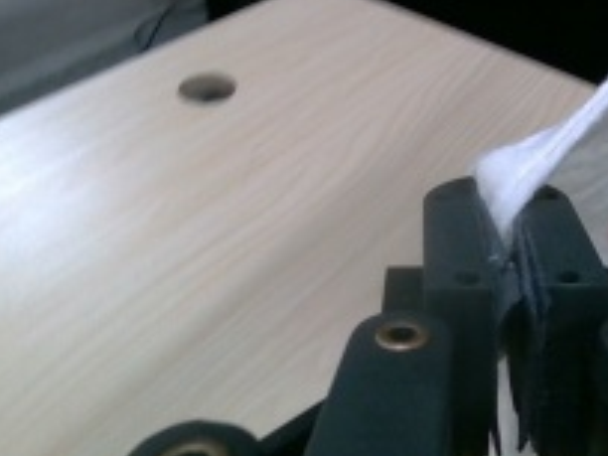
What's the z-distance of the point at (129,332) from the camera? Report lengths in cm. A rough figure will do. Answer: 41 centimeters
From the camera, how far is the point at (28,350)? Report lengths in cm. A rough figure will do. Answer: 40 centimeters
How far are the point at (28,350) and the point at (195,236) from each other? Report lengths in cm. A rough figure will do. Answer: 12 centimeters
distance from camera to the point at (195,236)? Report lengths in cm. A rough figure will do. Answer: 46 centimeters
